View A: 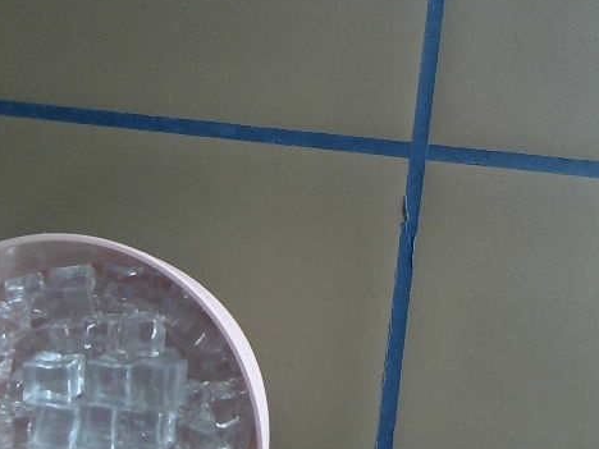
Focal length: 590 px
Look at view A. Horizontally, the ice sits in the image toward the left.
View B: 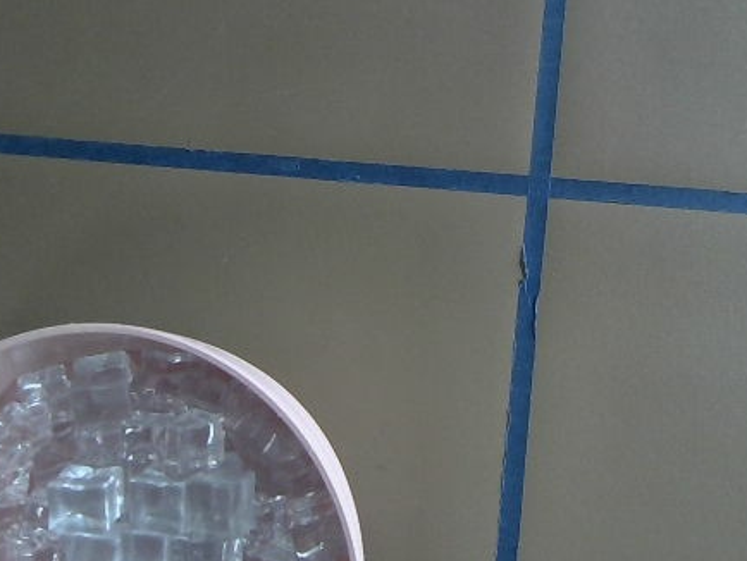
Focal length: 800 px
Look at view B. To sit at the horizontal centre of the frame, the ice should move right.
